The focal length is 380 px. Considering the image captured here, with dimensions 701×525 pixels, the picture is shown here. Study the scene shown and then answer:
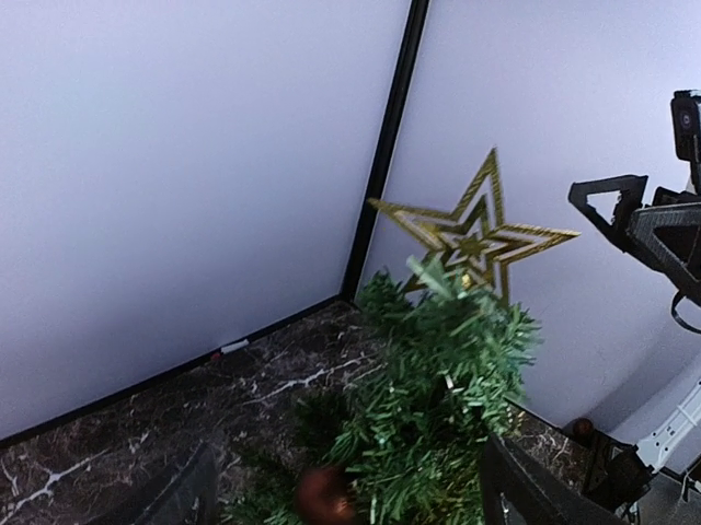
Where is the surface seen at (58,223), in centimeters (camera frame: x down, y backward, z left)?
(-5.1, -38.1, 35.7)

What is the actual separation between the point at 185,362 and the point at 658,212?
28.82 inches

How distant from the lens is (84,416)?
0.472 m

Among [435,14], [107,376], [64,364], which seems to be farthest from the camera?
[435,14]

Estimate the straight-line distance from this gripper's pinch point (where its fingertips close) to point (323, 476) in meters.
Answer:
0.128

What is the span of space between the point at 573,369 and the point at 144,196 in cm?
86.4

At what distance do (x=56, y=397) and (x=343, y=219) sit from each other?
702 mm

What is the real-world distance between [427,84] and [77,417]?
936mm

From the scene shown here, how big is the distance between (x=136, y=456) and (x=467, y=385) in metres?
0.505

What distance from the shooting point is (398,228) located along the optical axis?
2.951 feet

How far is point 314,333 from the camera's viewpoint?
81.6 cm

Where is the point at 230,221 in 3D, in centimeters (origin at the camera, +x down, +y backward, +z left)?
(-7.2, -61.6, 18.7)

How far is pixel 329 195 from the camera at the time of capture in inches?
31.27

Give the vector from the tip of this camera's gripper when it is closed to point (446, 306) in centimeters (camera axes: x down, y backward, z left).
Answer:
(-3.4, -8.1, -4.7)

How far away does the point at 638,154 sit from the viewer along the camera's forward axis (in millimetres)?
511

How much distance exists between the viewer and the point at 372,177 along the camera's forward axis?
34.57 inches

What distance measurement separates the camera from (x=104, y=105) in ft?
1.202

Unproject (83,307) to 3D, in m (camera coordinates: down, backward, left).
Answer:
(0.064, -0.454, 0.372)

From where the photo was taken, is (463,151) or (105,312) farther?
(463,151)

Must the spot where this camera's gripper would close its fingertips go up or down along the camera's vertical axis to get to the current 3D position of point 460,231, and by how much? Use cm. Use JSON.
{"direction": "up", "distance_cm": 6.8}

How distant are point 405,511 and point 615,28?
791 mm

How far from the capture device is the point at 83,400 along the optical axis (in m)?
0.500

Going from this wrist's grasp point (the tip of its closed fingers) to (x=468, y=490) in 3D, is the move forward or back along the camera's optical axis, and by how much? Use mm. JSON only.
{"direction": "forward", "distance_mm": 69}

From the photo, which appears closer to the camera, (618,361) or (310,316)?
(618,361)

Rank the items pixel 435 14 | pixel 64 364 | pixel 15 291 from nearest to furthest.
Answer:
1. pixel 15 291
2. pixel 64 364
3. pixel 435 14

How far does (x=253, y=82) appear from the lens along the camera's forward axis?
52.2 cm

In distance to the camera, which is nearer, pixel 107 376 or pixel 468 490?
pixel 468 490
